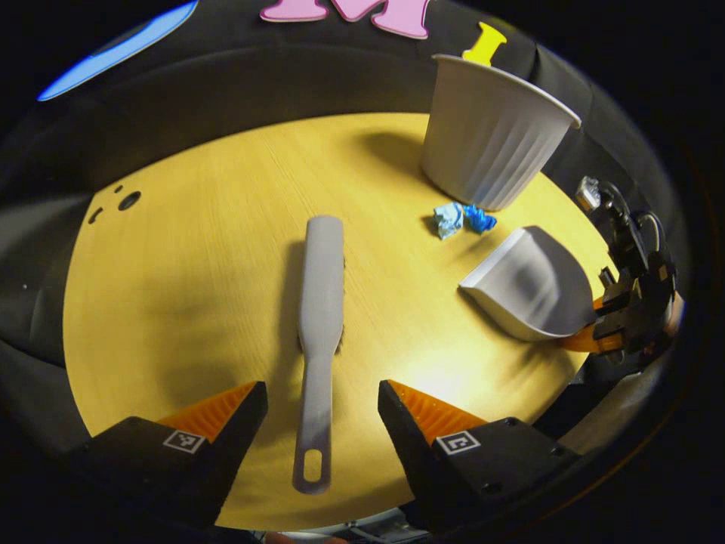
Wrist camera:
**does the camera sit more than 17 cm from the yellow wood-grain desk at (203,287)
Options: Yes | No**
Yes

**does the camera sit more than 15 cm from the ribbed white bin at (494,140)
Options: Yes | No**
Yes

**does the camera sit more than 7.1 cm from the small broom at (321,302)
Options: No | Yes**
Yes

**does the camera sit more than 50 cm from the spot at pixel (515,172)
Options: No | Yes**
No

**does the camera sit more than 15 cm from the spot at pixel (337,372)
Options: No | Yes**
Yes

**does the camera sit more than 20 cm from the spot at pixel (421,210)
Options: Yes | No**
Yes

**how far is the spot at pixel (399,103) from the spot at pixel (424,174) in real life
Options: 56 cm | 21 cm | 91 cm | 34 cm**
34 cm

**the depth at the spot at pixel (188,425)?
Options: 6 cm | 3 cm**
6 cm

